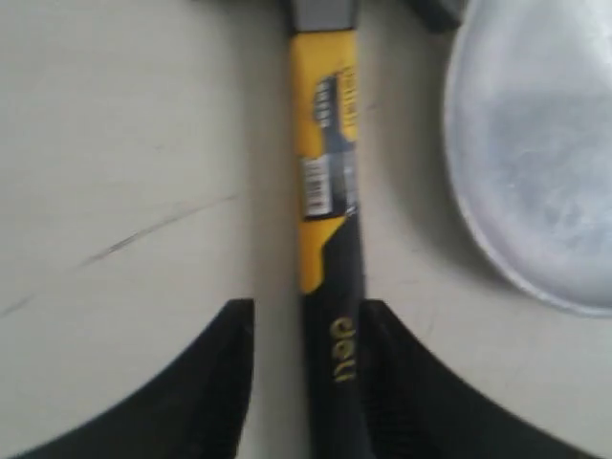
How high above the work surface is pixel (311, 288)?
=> 0.7 in
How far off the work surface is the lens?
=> 8.1 in
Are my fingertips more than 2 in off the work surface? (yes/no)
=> Yes
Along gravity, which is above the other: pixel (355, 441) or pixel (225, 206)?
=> Pixel (355, 441)
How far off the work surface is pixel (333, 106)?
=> 0.8 in
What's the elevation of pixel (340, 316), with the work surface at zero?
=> 0.8 in
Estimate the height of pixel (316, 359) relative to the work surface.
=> 0.7 in
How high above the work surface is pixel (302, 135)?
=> 0.7 in
